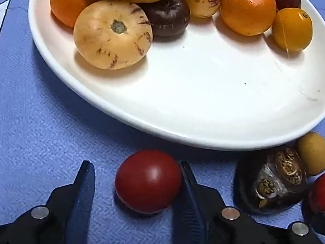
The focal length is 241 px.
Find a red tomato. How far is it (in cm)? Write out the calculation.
Pixel: (149, 180)
Edges: (120, 164), (174, 198)
Apparent size = sqrt((174 - 120)^2 + (198 - 164)^2) = 64 px
Physical size ≈ 2.9 cm
Distance from the camera = focal length * physical size / apparent size = 241 * 2.9 / 64 = 10.9 cm
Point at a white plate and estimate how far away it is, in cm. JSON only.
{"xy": [213, 90], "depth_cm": 15.1}
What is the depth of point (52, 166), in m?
0.126
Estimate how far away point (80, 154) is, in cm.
13.2
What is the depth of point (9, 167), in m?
0.123
